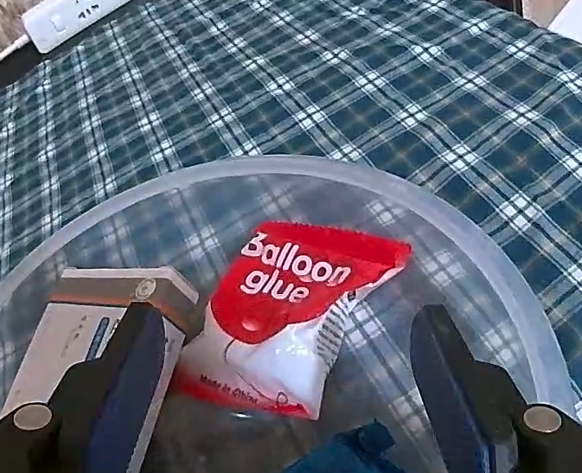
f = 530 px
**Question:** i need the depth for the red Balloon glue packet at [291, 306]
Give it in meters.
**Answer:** About 0.175 meters.

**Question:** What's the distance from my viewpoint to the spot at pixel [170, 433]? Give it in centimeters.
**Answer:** 18.0 centimeters.

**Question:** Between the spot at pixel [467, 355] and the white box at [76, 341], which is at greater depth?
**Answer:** The white box at [76, 341].

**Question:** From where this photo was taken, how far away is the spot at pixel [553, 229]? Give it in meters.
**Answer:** Roughly 0.185 meters.

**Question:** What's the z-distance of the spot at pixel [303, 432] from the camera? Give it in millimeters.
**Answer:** About 169 millimeters.

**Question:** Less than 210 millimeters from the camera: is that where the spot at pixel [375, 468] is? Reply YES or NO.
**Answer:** YES

